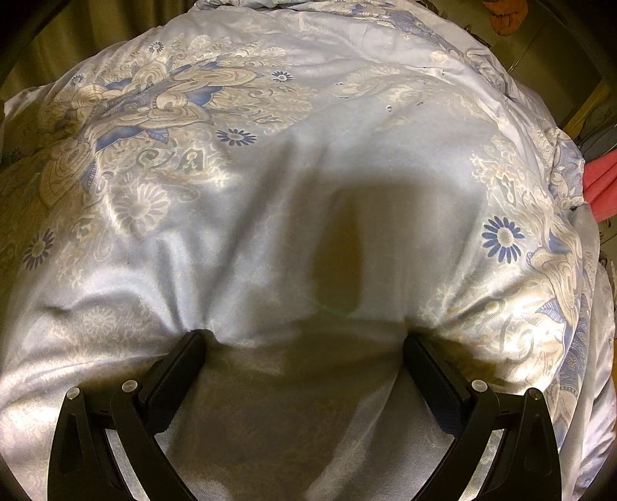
the duvet at (308, 174) depth estimate (metres): 0.12
far object the point at (379, 124) vs the point at (273, 326): point at (379, 124)
the point at (390, 135) depth (from camera) (metres): 0.11
